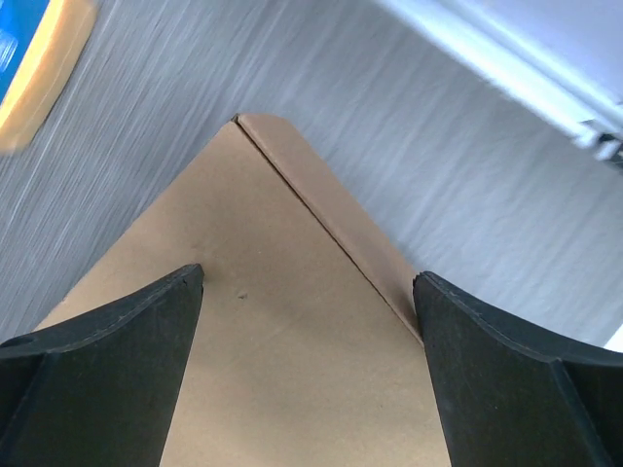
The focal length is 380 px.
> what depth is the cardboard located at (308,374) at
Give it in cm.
About 15.4 cm.
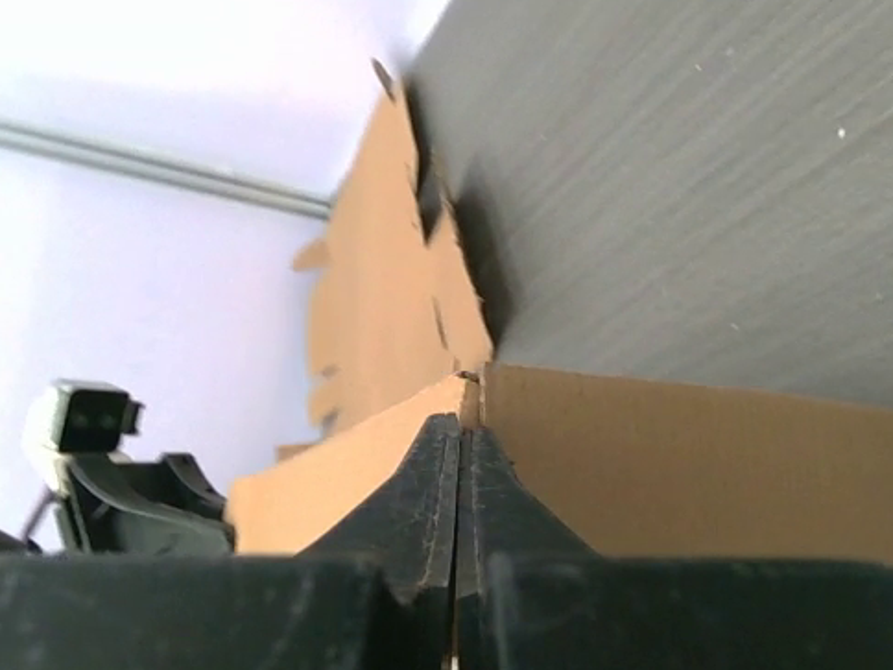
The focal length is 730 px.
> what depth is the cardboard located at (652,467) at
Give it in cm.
About 17.0 cm.
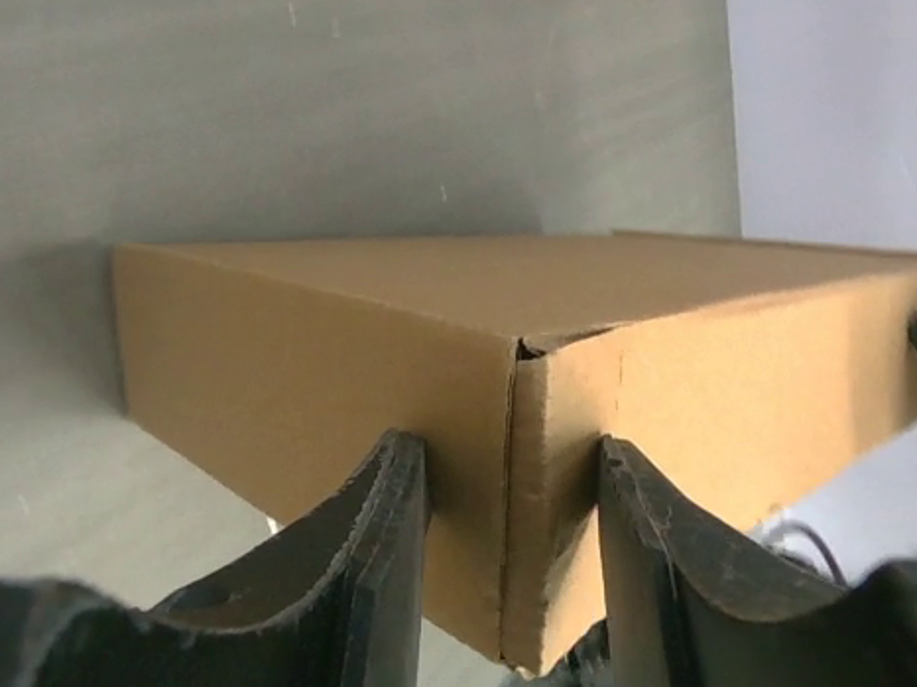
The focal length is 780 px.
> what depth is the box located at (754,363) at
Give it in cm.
About 18.7 cm.
